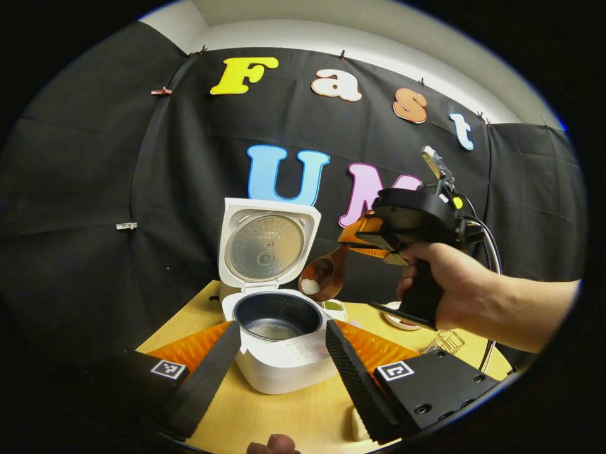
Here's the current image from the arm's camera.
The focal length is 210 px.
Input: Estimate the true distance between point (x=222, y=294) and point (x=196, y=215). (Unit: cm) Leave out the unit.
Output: 38.8
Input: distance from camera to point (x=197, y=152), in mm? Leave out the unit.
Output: 703
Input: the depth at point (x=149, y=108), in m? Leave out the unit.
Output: 0.573
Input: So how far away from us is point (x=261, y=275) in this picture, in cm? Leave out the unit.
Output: 51.2
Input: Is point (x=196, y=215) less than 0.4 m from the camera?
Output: No.
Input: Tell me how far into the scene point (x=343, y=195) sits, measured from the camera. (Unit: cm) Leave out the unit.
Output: 78.8
